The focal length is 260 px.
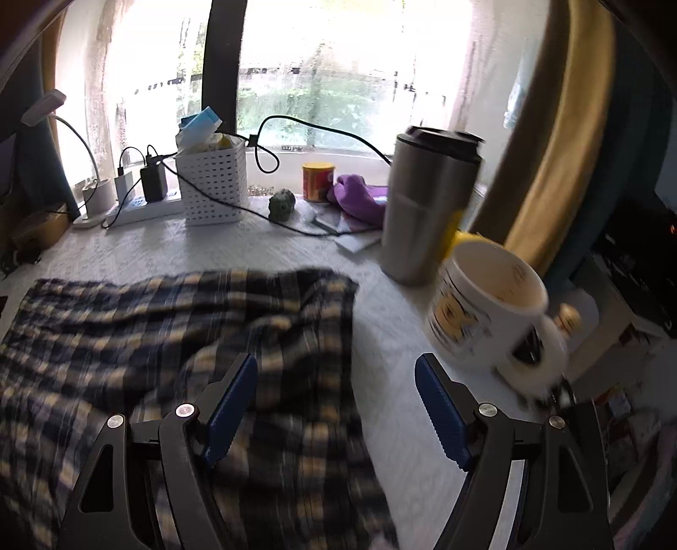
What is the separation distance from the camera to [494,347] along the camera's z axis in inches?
6.93

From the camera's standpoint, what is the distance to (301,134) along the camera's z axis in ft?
6.022

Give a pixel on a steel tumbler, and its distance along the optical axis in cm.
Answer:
(427, 207), 21.8 cm

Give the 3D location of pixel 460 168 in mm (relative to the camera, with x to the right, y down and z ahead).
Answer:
(107, -104, 186)

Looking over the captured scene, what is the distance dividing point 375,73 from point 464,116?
74.6 centimetres

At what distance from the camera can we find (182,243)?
31.6cm

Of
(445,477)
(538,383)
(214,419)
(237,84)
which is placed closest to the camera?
(214,419)

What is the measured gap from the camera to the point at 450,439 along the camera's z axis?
0.070 metres

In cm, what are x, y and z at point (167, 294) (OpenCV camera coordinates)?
(-15.6, 0.4, 20.7)

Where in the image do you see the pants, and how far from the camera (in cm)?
(169, 339), 17.2 cm

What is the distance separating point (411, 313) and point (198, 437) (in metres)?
0.226

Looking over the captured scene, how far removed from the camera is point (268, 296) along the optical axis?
0.716ft

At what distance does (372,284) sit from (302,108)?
75.40 inches

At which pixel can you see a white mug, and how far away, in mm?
[487, 313], 163 mm

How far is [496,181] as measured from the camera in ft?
1.450

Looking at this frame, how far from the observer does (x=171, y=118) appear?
134.3cm

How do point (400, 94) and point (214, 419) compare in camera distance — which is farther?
point (400, 94)

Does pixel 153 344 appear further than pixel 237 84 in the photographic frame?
No

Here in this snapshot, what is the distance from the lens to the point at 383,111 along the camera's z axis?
1676mm

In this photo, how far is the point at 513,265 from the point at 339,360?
18.8 cm

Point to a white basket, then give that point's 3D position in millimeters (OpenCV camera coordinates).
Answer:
[212, 186], at (-175, -148, 319)
